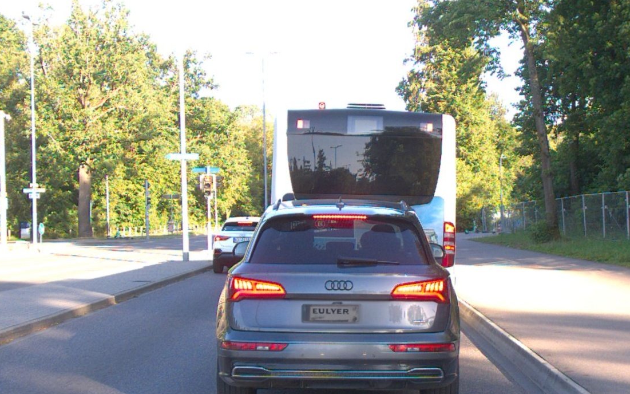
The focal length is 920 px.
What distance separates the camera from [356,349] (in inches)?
254

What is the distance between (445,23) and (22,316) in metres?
28.5

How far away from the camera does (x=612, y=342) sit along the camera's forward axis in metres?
9.78

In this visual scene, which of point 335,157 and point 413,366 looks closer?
point 413,366

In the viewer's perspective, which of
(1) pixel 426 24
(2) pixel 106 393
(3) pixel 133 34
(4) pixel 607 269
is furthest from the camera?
(3) pixel 133 34

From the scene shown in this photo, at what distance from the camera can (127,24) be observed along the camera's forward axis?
214 ft

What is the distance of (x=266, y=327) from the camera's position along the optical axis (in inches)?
259

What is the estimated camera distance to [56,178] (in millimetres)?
79872

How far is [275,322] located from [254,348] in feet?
0.81

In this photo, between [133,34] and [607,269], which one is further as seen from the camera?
[133,34]

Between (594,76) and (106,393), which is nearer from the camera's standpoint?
(106,393)

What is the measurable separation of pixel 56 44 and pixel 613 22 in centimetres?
4300

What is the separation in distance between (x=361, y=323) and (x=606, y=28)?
34728mm

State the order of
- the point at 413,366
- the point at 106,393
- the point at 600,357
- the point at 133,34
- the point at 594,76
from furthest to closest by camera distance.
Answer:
the point at 133,34
the point at 594,76
the point at 600,357
the point at 106,393
the point at 413,366

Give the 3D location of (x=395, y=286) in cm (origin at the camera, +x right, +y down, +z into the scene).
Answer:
(57, 61, 656)

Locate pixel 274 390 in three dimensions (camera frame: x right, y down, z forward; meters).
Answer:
(-0.31, 1.44, 7.25)

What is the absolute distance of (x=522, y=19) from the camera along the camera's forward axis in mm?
38671

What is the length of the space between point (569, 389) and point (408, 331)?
2023 millimetres

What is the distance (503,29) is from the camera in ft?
131

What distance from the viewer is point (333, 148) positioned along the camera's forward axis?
40.4 ft

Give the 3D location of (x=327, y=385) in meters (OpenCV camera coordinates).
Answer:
(0.09, 1.28, 6.59)

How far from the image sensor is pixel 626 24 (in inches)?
1401

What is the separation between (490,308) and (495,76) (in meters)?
31.9
